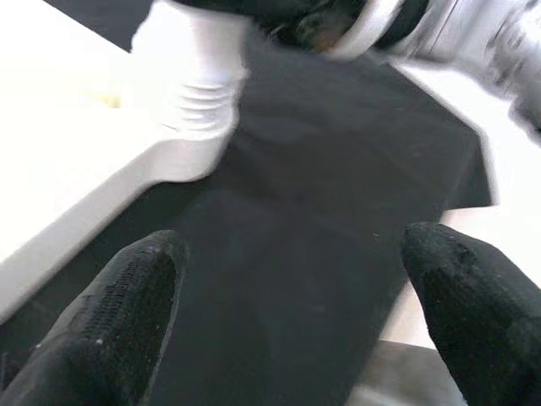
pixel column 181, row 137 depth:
7.6 in
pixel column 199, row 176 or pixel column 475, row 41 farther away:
pixel column 199, row 176
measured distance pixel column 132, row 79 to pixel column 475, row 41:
7.0 in
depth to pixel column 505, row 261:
2.8 in
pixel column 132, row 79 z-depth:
7.2 in
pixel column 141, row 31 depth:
6.6 in
